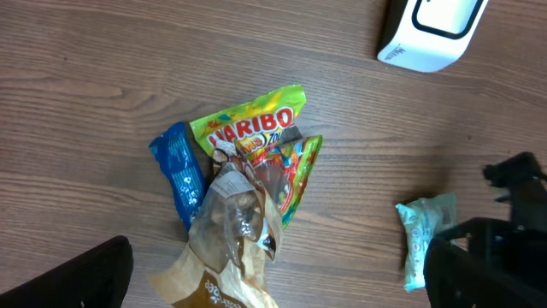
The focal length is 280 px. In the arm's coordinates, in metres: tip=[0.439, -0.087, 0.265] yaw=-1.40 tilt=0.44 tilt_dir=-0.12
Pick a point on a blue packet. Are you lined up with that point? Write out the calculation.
Blue packet: at (169, 145)
Where the gripper would land: (248, 181)
Error right in the image ≈ -0.085 m
Error up in the image ≈ 0.036 m
Image right, in the arm's axes = (cos(yaw), sin(yaw)) = (cos(-1.40), sin(-1.40)) = (0.170, -0.985)
Image up, in the arm's axes = (-sin(yaw), cos(yaw)) = (0.985, 0.170)
Move = error right · image right + error up · image up = -0.085 · (0.170, -0.985) + 0.036 · (0.985, 0.170) = (0.021, 0.090) m
New position = tip + move = (0.439, -0.087) + (0.021, 0.090) = (0.460, 0.003) m
Distance to move = √(0.021² + 0.090²) = 0.092 m
Lined up (within 0.02 m)? 0.092 ≥ 0.02, so no
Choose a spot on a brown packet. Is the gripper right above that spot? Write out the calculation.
Brown packet: at (214, 278)
Where the gripper would land: (248, 181)
Error right in the image ≈ -0.035 m
Error up in the image ≈ -0.095 m
Image right, in the arm's axes = (cos(yaw), sin(yaw)) = (cos(-1.40), sin(-1.40)) = (0.170, -0.985)
Image up, in the arm's axes = (-sin(yaw), cos(yaw)) = (0.985, 0.170)
Move = error right · image right + error up · image up = -0.035 · (0.170, -0.985) + (-0.095) · (0.985, 0.170) = (-0.100, 0.018) m
New position = tip + move = (0.439, -0.087) + (-0.100, 0.018) = (0.339, -0.069) m
Distance to move = √((-0.100)² + 0.018²) = 0.102 m
Lined up (within 0.02 m)? 0.102 ≥ 0.02, so no
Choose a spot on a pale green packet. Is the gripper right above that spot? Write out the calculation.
Pale green packet: at (428, 214)
Where the gripper would land: (248, 181)
Error right in the image ≈ 0.242 m
Error up in the image ≈ -0.052 m
Image right, in the arm's axes = (cos(yaw), sin(yaw)) = (cos(-1.40), sin(-1.40)) = (0.170, -0.985)
Image up, in the arm's axes = (-sin(yaw), cos(yaw)) = (0.985, 0.170)
Move = error right · image right + error up · image up = 0.242 · (0.170, -0.985) + (-0.052) · (0.985, 0.170) = (-0.010, -0.247) m
New position = tip + move = (0.439, -0.087) + (-0.010, -0.247) = (0.429, -0.334) m
Distance to move = √((-0.010)² + (-0.247)²) = 0.247 m
Lined up (within 0.02 m)? 0.247 ≥ 0.02, so no
